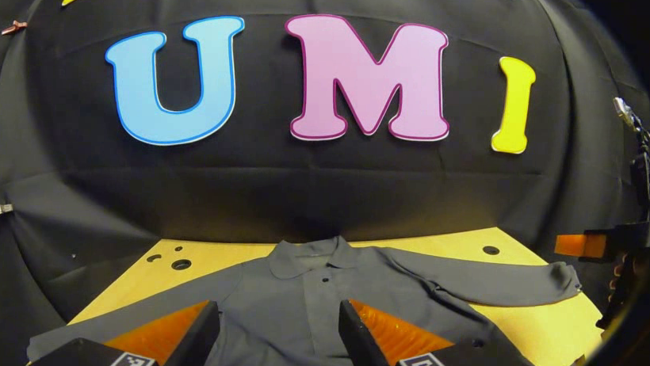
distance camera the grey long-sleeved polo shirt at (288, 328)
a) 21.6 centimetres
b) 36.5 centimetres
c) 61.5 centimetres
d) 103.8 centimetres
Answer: b
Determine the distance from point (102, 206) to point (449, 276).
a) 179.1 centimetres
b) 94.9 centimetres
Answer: b
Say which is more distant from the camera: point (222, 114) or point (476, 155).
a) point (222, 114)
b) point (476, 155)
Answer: b
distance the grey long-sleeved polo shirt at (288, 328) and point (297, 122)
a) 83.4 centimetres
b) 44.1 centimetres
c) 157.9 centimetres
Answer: b
